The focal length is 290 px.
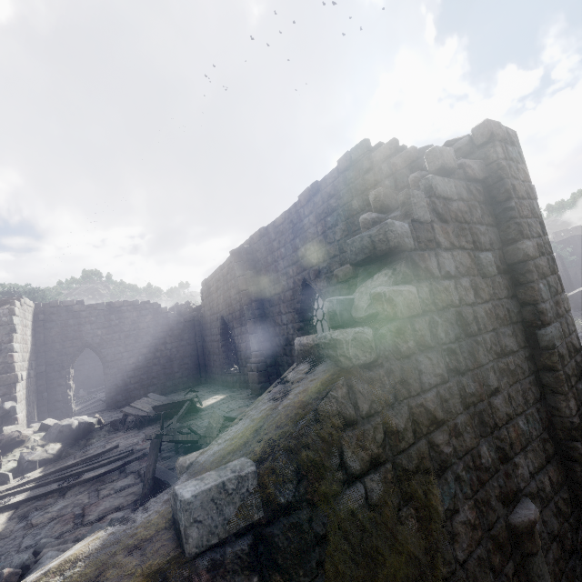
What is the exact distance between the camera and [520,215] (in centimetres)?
496

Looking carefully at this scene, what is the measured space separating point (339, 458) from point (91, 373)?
29381 millimetres

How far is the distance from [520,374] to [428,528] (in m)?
2.96

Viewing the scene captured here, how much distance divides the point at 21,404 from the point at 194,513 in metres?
15.4

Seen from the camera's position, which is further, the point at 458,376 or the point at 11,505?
the point at 11,505

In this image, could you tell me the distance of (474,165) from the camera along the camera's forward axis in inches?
194

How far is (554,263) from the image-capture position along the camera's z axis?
5.38 metres

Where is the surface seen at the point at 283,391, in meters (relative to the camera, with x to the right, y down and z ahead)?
(-0.08, 1.00, 2.90)

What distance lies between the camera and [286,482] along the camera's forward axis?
7.11 feet

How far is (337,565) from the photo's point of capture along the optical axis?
7.21ft

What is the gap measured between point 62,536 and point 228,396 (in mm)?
9560

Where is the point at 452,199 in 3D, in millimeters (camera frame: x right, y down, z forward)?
(2468, -1397, 4449)

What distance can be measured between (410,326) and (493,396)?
1804 millimetres

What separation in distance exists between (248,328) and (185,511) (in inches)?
448

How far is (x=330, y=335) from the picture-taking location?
2826 mm

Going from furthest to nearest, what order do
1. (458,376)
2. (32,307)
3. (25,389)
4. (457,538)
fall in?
(32,307) → (25,389) → (458,376) → (457,538)

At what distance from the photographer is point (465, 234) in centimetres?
445

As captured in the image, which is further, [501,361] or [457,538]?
[501,361]

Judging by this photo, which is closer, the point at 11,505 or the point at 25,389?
the point at 11,505

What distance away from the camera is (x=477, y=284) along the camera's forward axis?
434 centimetres

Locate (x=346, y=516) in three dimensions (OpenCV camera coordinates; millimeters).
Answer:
(448, 1811, 2332)

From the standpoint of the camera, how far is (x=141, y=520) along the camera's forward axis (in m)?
1.96

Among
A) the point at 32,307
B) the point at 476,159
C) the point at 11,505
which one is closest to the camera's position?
the point at 476,159
